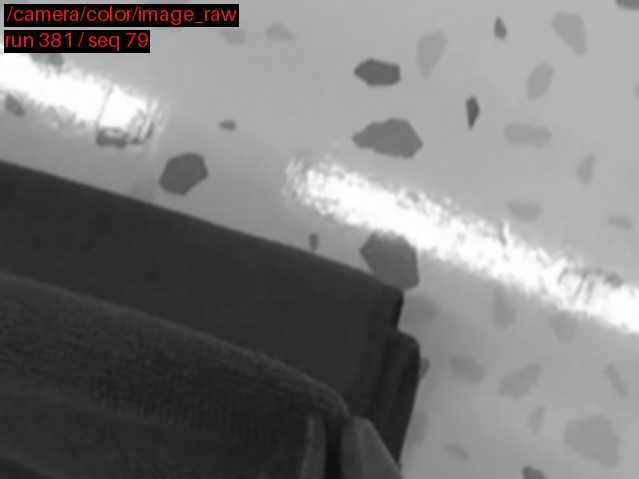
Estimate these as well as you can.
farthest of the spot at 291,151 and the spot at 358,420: The spot at 291,151.
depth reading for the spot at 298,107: 280mm.
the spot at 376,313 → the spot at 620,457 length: 92mm.
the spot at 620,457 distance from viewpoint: 270mm.
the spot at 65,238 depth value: 272mm.
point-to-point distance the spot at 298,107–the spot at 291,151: 14mm.
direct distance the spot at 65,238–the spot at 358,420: 156mm.
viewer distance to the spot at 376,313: 265mm.
